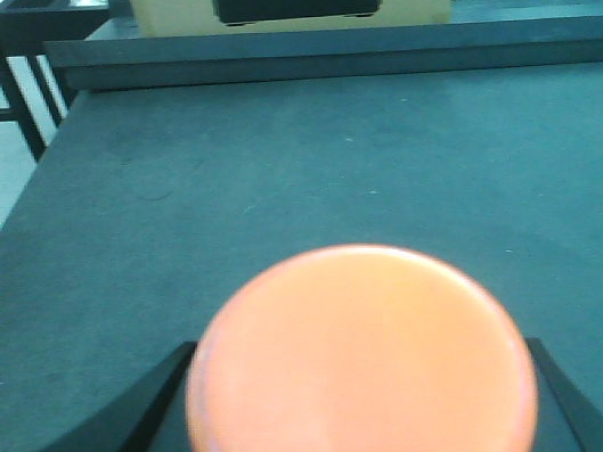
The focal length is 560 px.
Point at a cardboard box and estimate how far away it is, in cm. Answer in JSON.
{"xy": [176, 1], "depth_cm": 79.7}
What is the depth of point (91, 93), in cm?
86.6
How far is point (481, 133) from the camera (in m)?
0.75
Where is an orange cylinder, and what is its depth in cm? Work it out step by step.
Pixel: (360, 384)
Endpoints: (189, 380), (535, 380)
Size in the image = 535 - 189 = 346 px
Actual size: about 5.3 cm
Distance from the camera = focal length * actual size / size in the image = 560 * 5.3 / 346 = 8.6 cm
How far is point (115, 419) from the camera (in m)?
0.09
